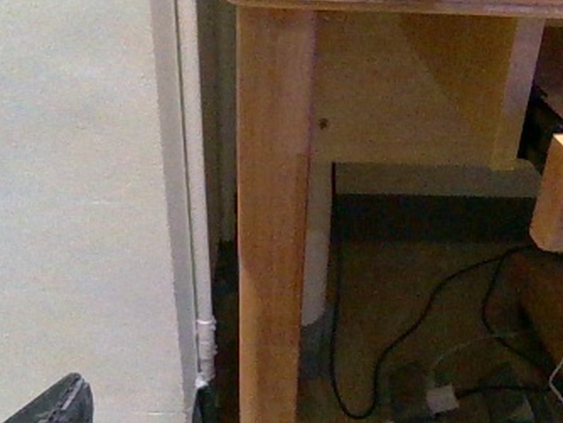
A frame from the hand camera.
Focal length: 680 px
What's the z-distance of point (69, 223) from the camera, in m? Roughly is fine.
0.74 m.
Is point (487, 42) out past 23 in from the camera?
No.
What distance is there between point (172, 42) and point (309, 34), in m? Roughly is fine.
0.37 m.
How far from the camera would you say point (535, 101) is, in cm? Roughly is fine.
35 cm.
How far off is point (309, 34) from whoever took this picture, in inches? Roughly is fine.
13 in.
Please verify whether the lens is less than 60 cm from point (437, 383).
No.
